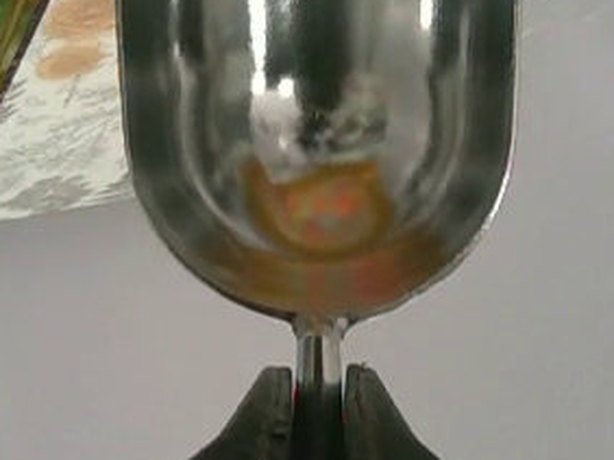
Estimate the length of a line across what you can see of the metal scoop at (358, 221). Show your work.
Physical size ≈ 4.9 cm
Edge pixels: (151, 221), (486, 221)
Apparent size = 486 − 151 = 335 px
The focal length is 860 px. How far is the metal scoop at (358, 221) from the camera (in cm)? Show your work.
Distance = focal length × physical size / apparent size = 860 × 4.9 / 335 = 12.6 cm
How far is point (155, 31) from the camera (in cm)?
12.1
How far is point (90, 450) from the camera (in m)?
0.56
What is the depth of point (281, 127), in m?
0.12
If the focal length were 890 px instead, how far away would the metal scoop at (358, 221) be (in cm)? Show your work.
Distance = focal length × physical size / apparent size = 890 × 4.9 / 335 = 13.0 cm
